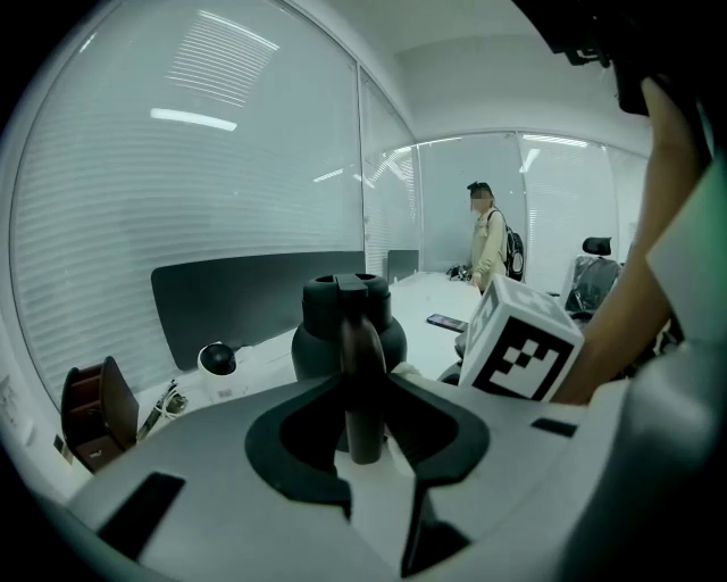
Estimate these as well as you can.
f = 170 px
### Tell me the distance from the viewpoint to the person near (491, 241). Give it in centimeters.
~125.7 centimeters

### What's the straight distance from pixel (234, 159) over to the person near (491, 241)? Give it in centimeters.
~173.9 centimeters

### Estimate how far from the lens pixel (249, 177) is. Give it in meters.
~0.410 meters

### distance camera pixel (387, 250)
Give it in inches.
~45.7 inches

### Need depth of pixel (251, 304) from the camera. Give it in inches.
~17.0 inches

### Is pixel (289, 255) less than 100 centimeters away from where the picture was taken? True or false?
true

